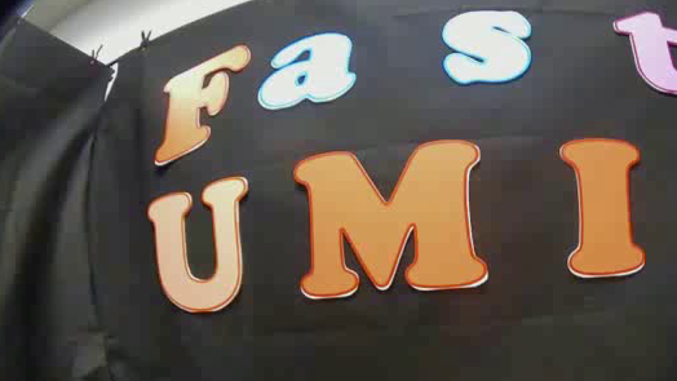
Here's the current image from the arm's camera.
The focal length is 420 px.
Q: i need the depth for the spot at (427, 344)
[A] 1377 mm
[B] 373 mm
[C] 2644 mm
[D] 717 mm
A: [D] 717 mm
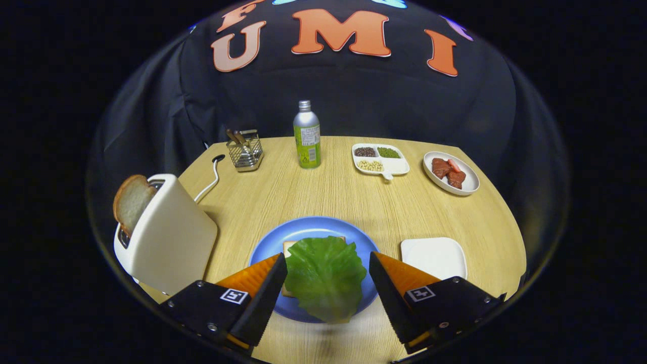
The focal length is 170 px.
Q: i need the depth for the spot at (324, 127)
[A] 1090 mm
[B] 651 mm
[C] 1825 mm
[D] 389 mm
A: [B] 651 mm
